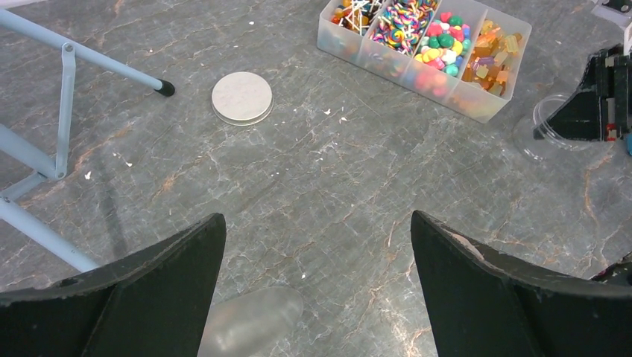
Prompt: Looking at the gripper, is the grey round lid disc at pixel (242, 91) off to its left or its right?
Response: Left, judging by the image.

Prompt: How far from the camera would you say the grey round lid disc at pixel (242, 91) is?
Response: Roughly 17.6 inches from the viewpoint.

